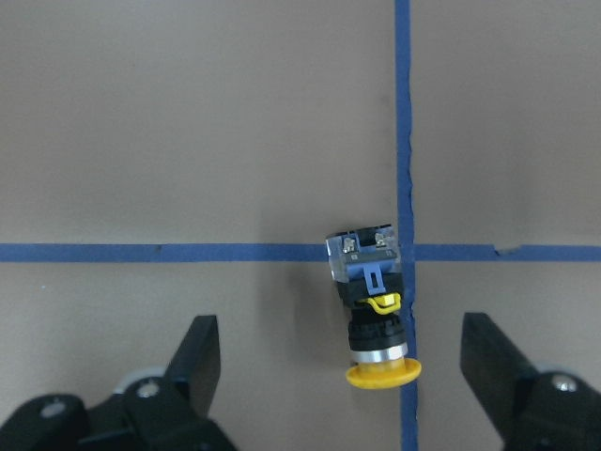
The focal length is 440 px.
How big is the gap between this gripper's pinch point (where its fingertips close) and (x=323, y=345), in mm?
88

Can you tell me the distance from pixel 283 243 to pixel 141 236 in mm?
77

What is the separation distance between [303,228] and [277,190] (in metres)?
0.026

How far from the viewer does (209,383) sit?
0.136 meters

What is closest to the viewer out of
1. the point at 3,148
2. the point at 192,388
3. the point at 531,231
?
the point at 192,388

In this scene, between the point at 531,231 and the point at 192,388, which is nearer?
the point at 192,388

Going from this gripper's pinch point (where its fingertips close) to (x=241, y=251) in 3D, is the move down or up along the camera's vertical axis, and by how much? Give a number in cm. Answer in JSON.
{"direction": "up", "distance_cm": 2.4}

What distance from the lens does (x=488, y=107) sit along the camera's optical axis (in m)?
0.266

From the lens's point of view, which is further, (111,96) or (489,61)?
(489,61)

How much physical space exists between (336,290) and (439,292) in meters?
0.060

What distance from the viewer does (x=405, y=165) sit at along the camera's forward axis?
257 millimetres

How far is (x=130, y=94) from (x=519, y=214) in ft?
0.772

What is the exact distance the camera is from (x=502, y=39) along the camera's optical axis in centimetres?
27.2

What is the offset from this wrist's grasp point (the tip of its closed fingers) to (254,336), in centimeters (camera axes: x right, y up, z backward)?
(-4.0, -2.3, -8.0)

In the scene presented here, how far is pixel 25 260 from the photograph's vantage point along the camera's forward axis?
0.230 meters

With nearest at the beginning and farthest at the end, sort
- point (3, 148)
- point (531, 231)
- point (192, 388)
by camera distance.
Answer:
point (192, 388), point (3, 148), point (531, 231)

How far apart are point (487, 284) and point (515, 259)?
0.074ft

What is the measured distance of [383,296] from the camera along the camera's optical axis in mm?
210

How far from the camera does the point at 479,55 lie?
269mm

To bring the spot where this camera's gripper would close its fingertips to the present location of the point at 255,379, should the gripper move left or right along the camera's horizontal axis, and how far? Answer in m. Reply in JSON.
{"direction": "left", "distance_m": 0.040}

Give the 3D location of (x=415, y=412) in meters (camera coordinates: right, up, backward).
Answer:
(0.060, -0.105, -0.244)

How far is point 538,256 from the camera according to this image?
10.28 inches

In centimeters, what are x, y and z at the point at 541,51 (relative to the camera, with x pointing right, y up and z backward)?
(14.6, 10.8, -27.4)

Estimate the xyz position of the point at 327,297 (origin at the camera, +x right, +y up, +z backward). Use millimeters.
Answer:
(11, -41, -245)

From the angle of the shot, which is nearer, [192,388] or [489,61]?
[192,388]

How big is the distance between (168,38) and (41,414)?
0.216 metres

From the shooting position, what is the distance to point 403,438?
0.794ft
